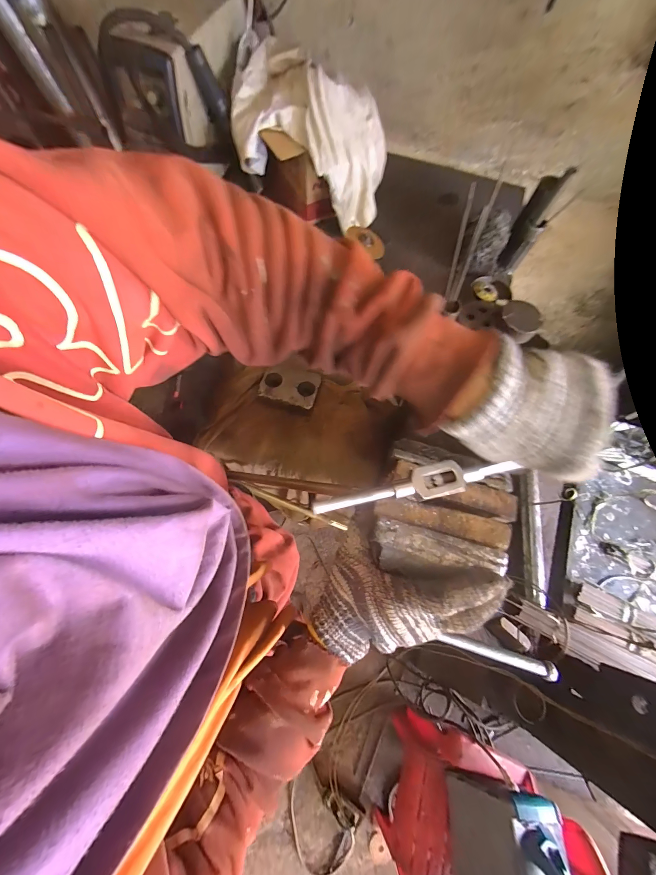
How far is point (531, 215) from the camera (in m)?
0.58
